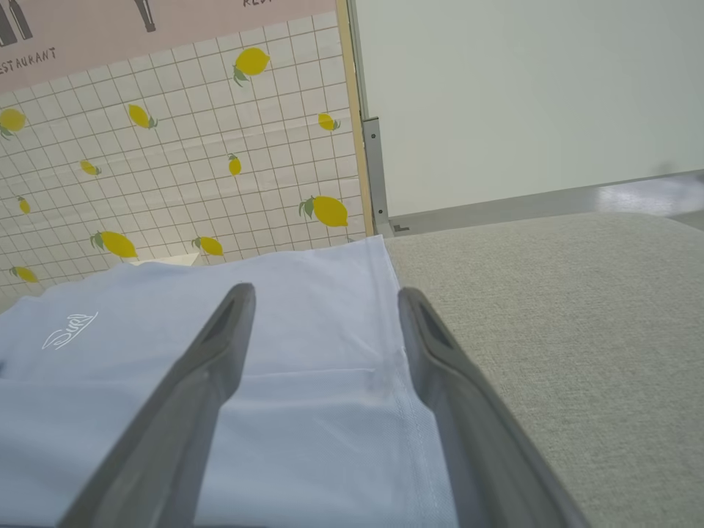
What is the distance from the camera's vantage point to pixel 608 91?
94.1cm

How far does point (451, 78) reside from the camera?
903 mm

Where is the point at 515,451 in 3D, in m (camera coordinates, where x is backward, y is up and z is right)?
(-0.064, -0.032, 0.027)

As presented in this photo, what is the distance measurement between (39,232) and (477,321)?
1.13m

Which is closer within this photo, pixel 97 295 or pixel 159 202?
pixel 97 295

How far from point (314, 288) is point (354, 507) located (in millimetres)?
195

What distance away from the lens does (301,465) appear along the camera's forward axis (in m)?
0.19

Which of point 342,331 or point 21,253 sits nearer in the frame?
point 342,331

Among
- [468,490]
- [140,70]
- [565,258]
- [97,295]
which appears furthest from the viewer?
[140,70]

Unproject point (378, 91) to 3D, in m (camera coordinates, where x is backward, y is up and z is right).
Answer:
(-0.907, 0.428, 0.064)

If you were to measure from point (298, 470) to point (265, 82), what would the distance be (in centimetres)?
75.3

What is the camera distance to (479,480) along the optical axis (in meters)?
0.06

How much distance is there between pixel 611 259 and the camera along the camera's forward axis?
331 mm

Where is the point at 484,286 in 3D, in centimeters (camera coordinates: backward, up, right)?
(-31.3, -1.9, 10.8)

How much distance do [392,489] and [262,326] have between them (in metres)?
0.16

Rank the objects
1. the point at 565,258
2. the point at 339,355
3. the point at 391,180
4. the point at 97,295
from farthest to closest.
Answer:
the point at 391,180
the point at 97,295
the point at 565,258
the point at 339,355

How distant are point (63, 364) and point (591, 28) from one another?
1169 mm

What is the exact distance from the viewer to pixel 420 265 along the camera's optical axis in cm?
35.7

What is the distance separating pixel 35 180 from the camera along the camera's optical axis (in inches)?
31.99

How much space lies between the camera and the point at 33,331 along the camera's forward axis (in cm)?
33.6

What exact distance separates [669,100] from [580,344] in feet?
3.51

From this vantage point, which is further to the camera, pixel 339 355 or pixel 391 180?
pixel 391 180

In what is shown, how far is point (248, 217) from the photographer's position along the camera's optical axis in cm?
89.6
